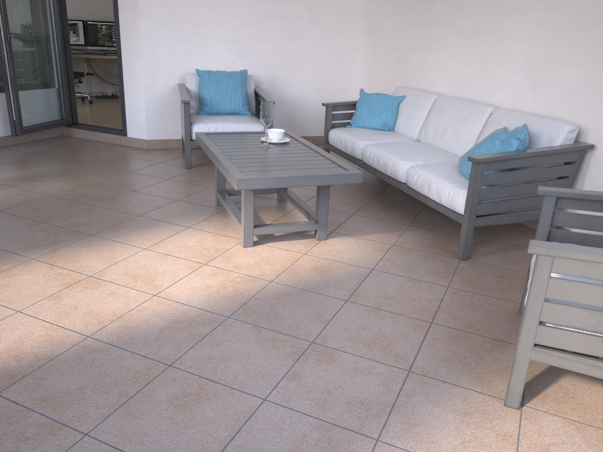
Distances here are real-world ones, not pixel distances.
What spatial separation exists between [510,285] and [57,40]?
485cm

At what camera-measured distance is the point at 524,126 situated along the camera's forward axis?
3.18 metres

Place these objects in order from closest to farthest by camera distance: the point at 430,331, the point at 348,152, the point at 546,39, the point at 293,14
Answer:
1. the point at 430,331
2. the point at 546,39
3. the point at 348,152
4. the point at 293,14

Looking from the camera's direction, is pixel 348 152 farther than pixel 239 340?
Yes

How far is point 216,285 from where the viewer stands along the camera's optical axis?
2.55 metres

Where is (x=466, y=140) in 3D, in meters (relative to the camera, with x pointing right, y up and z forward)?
(1.15, 0.60, 3.66)

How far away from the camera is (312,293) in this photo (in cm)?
251

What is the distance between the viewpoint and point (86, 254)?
9.24ft

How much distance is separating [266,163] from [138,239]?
0.87m

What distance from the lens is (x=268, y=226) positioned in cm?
303

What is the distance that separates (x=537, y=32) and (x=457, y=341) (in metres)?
2.27

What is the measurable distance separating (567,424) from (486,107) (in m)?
2.41

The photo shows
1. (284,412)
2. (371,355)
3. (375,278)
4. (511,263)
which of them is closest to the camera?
(284,412)

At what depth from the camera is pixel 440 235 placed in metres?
3.33

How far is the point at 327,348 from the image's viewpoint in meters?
2.09

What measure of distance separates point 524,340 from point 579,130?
1.94 metres

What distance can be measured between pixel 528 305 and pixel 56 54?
17.1ft

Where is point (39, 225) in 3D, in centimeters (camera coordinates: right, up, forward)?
(-160, 1, 318)

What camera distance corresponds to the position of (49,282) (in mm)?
2501

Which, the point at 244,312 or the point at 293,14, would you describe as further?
the point at 293,14

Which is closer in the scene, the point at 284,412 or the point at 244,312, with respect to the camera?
the point at 284,412

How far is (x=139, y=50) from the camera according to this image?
491cm

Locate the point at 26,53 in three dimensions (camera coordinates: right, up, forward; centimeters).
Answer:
(-257, 162, 489)
